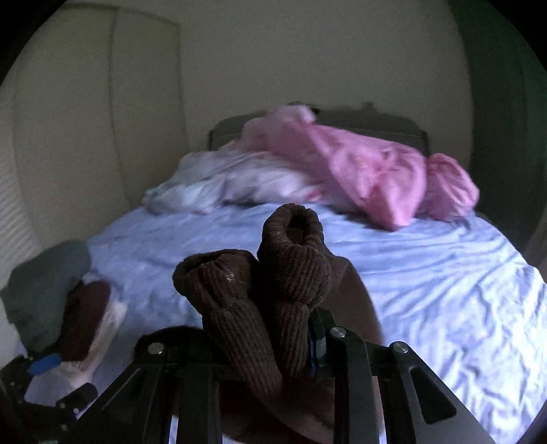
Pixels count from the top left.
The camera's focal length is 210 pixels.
Looking at this photo, what's the depth of the spot at pixel (x=99, y=219)?
A) 58.1 cm B) 112.6 cm C) 217.9 cm
B)
When you look at this photo, can you tell me which of the two, the spot at pixel (x=273, y=97) or the spot at pixel (x=401, y=297), is positioned farther away from the camera that took it?
A) the spot at pixel (x=401, y=297) B) the spot at pixel (x=273, y=97)
B)
Next: the spot at pixel (x=209, y=301) or the spot at pixel (x=213, y=91), which is closer to the camera?
A) the spot at pixel (x=213, y=91) B) the spot at pixel (x=209, y=301)
B)
Quick one: depth of the spot at pixel (x=299, y=356)?
A) 22.1 cm B) 7.5 cm C) 38.1 cm D) 12.9 cm
B)
In this picture, how far from the camera is the spot at pixel (x=103, y=238)?
A) 17.9 cm B) 33.7 cm C) 63.1 cm
C)
how far the spot at pixel (x=209, y=301) from the spot at pixel (x=99, y=219)
A) 654.9 cm B) 162.5 cm C) 326.2 cm
B)
Can you estimate how far the spot at pixel (x=273, y=97) is from the spot at pixel (x=299, y=356)?
A) 103.1 cm B) 53.1 cm C) 200.3 cm D) 27.3 cm
C)
